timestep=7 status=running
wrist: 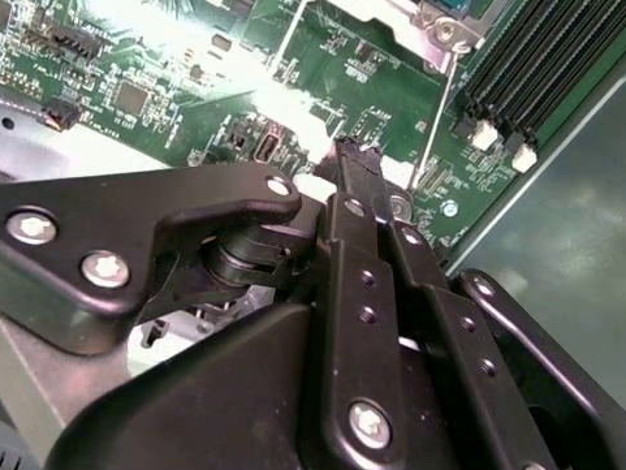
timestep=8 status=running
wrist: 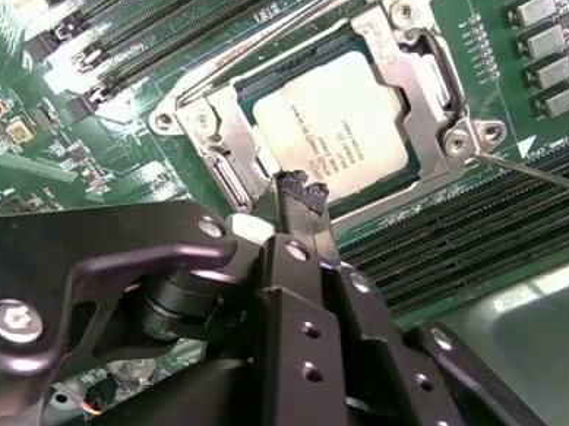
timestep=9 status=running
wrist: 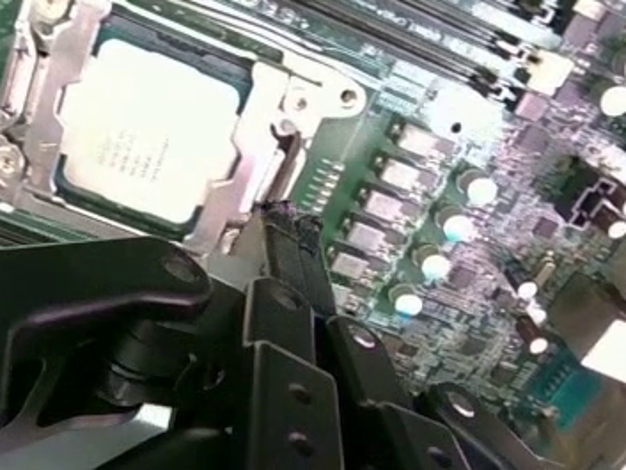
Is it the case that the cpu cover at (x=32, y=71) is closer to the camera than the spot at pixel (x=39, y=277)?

no

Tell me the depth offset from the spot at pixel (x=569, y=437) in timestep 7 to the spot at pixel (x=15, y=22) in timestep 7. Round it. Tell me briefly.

Approximately 9 cm.

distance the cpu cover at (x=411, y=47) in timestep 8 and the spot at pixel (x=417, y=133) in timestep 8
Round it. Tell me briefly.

Around 3 cm, point to point.

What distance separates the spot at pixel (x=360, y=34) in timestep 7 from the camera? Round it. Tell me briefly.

Approximately 19 cm.

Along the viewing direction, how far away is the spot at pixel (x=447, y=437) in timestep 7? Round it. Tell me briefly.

8 cm.

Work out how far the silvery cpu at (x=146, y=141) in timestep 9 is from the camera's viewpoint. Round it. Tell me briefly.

Around 19 cm.

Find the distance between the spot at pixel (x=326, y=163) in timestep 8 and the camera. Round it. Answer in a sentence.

The camera is 19 cm from the spot at pixel (x=326, y=163) in timestep 8.

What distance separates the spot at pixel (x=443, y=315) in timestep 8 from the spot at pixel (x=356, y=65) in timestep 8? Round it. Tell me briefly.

Approximately 11 cm.

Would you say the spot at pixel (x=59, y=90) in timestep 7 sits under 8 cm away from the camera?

no

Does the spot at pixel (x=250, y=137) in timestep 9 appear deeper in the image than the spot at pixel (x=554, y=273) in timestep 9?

no

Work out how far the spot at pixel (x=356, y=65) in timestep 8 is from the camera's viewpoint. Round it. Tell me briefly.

Estimated at 18 cm.

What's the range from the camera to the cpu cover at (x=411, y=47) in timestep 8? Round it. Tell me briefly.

Roughly 18 cm.

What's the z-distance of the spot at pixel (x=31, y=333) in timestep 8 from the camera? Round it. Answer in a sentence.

The depth is 7 cm.

